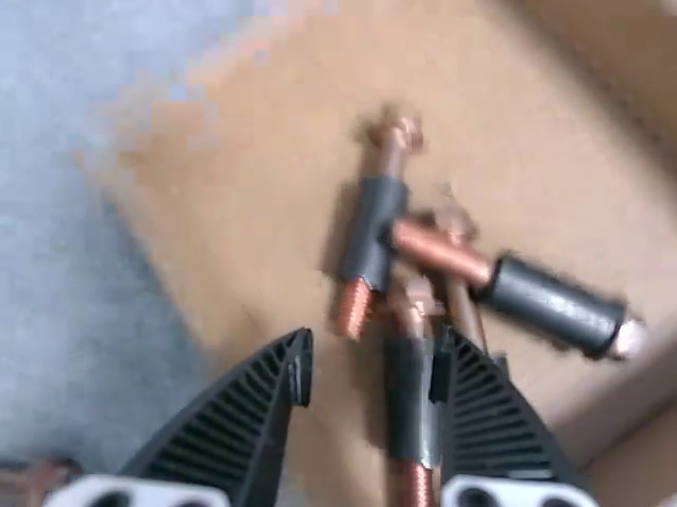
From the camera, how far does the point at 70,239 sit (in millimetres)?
190

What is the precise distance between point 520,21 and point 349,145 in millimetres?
76

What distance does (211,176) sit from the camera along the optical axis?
0.596 feet

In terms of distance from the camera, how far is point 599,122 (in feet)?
0.53

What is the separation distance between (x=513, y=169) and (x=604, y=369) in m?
0.07

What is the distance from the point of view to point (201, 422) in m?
0.09

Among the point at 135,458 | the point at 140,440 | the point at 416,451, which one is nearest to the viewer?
the point at 135,458

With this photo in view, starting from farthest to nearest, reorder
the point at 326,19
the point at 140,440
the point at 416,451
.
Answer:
1. the point at 326,19
2. the point at 140,440
3. the point at 416,451

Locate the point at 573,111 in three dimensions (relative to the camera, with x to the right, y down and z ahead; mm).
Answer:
(81, -49, 163)

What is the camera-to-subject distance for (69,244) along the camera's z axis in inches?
7.45

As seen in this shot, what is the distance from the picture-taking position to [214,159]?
18.3cm

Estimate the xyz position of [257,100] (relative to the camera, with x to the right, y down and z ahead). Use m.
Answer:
(-0.031, -0.059, 0.186)

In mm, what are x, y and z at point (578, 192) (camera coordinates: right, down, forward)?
(80, -20, 157)

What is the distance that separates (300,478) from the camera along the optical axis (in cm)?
12.0

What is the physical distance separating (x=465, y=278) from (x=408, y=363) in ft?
0.10

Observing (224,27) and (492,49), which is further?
(224,27)

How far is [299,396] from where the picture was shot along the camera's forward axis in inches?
4.53

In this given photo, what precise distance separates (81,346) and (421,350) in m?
0.12

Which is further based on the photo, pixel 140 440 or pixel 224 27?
pixel 224 27

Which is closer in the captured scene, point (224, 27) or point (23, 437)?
point (23, 437)

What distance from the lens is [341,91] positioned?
180 mm

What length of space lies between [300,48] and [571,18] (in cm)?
9.6

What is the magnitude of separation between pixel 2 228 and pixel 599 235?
224mm
